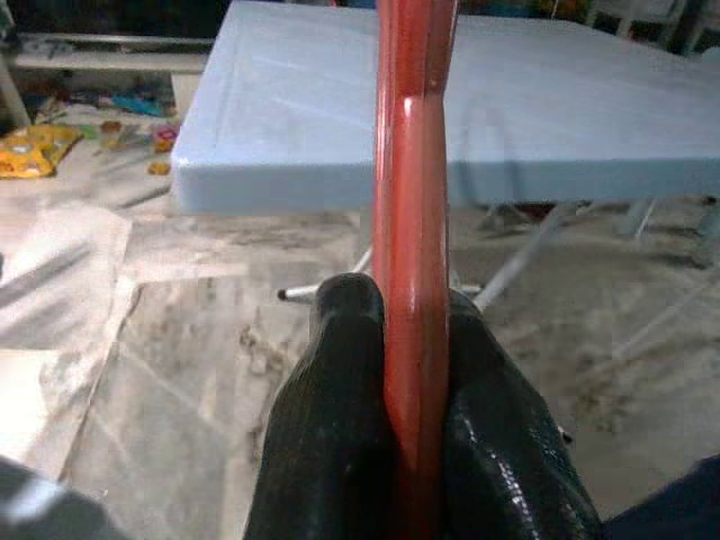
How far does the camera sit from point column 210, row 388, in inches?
39.0 inches

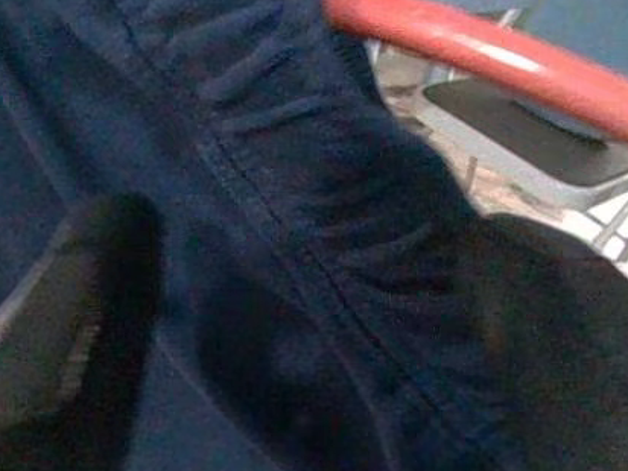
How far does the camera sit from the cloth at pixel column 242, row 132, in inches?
3.6 inches

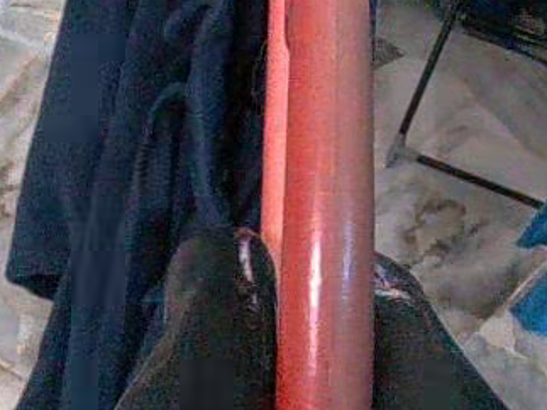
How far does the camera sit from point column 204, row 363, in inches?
2.6 inches

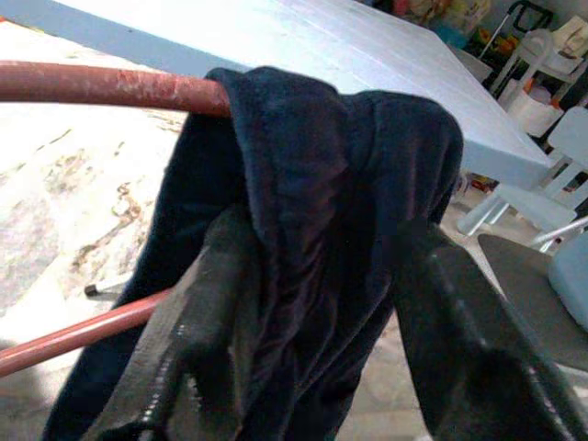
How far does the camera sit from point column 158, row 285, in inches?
4.2 inches

